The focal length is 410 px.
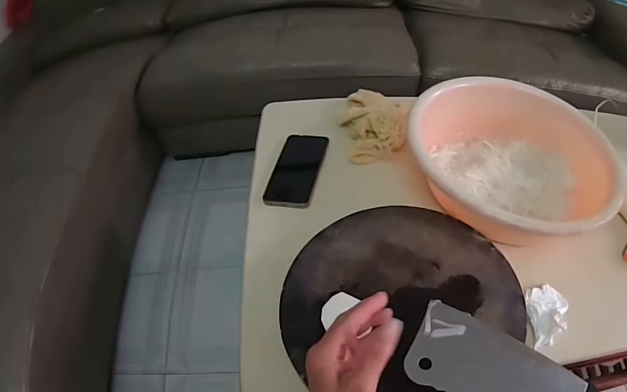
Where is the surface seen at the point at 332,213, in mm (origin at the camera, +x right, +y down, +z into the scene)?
(29, 26, 610)

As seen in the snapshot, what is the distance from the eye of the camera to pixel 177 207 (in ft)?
4.413

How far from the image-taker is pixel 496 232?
1.785ft

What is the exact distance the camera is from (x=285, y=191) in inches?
26.39

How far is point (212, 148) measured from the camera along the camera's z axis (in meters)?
1.327

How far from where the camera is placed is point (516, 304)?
0.459m

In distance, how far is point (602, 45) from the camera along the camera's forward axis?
46.47 inches

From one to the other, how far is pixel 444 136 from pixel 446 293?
313mm

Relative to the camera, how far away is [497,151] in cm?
66.2

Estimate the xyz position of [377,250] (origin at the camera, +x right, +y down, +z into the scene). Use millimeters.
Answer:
(85, 72, 530)

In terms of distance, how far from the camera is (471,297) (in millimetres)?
475

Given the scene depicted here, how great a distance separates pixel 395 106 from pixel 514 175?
0.256 m

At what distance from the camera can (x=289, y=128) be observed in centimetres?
77.1

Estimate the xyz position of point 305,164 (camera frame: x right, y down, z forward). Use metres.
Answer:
(-0.015, -0.054, 0.712)
